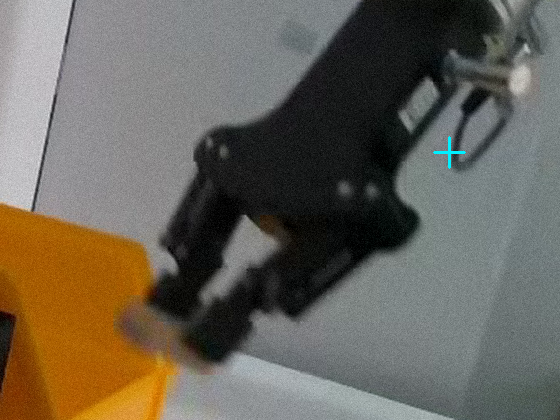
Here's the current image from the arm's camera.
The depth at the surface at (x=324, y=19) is 85.7 cm.
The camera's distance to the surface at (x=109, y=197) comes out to 89.6 cm.
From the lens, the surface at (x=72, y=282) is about 53.8 cm away.
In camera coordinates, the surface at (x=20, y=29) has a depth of 80.4 cm.
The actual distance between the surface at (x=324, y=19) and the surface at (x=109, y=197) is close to 24.2 cm.
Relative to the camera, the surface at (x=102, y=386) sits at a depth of 52.3 cm.
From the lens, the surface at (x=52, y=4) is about 84.8 cm away.
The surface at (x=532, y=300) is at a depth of 287.1 cm.
